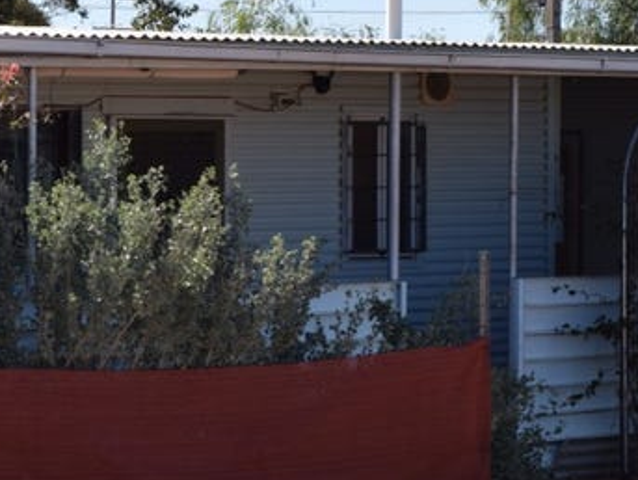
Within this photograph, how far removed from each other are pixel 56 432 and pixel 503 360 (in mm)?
5909

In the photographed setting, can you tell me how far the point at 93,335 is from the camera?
10.7m

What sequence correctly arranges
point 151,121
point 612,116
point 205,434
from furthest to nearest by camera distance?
1. point 612,116
2. point 151,121
3. point 205,434

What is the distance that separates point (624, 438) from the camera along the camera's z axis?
14.0 m

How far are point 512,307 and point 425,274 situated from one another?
2.38 meters

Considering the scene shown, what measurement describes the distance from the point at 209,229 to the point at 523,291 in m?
3.63

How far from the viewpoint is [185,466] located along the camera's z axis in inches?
408

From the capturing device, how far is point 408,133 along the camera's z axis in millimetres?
16226

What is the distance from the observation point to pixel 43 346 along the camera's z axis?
35.4ft

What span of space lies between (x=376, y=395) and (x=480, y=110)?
616 centimetres

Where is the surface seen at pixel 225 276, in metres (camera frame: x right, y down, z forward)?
(-0.47, 0.18, 11.01)

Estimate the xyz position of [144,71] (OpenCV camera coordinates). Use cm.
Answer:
(-109, -105, 1341)

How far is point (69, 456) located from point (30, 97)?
2564 millimetres

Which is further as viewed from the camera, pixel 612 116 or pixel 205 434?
pixel 612 116

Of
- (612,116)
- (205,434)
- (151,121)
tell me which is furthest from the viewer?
(612,116)

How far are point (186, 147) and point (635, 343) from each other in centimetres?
362

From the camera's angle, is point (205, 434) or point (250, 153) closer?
point (205, 434)

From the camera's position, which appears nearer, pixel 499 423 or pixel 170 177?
pixel 499 423

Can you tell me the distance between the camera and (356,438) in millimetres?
10779

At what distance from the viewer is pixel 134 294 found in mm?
10645

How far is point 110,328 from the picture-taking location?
1073cm

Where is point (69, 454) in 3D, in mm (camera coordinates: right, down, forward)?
(-1166, 1005, 10104)

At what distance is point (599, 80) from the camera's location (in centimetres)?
1786
